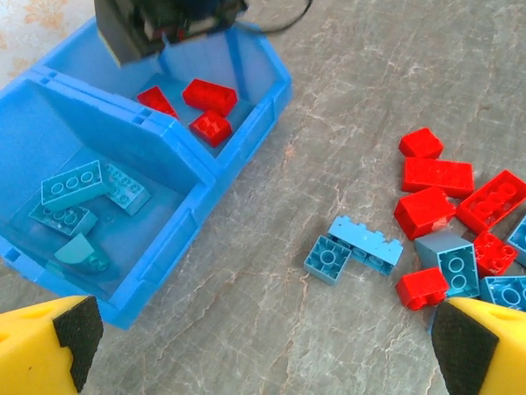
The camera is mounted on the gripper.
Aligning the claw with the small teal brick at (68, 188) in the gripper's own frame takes 205 millimetres to the left and 86 millimetres down.
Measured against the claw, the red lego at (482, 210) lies right.
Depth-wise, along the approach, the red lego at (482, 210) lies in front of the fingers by 216 millimetres.
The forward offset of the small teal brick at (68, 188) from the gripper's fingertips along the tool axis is 245 millimetres.
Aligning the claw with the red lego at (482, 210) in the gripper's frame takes 204 millimetres to the right and 92 millimetres down.
